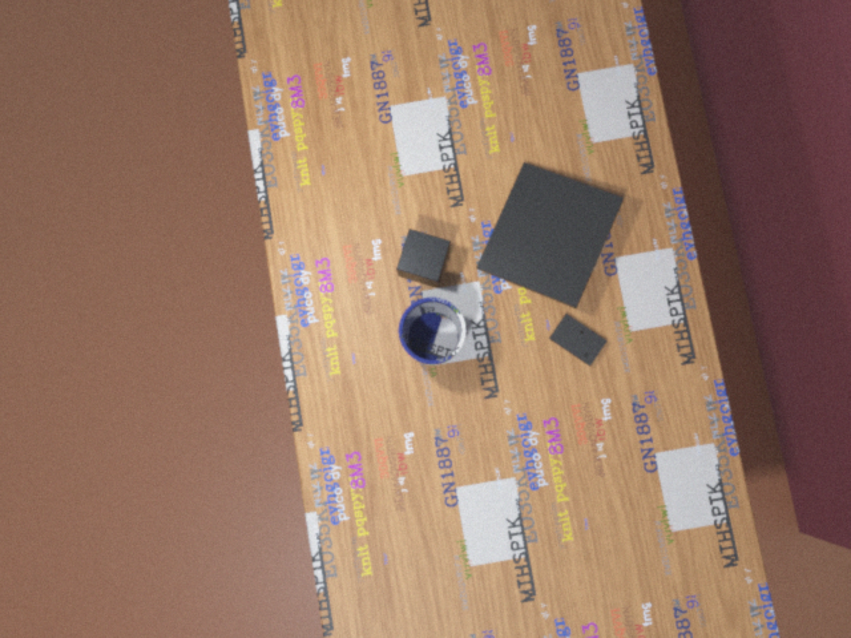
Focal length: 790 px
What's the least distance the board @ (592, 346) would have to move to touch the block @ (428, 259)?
163 mm
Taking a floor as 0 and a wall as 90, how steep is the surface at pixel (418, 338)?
0 degrees
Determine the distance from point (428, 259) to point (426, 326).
97 mm
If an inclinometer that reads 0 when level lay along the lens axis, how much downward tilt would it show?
83 degrees
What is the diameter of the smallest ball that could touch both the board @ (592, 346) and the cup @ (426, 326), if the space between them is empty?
116 mm
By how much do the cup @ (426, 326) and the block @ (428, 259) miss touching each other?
25 mm
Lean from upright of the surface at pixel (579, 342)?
90 degrees
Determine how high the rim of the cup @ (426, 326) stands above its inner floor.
82 mm
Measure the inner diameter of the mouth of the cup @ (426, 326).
74 mm
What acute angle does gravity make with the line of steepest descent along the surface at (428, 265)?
90 degrees
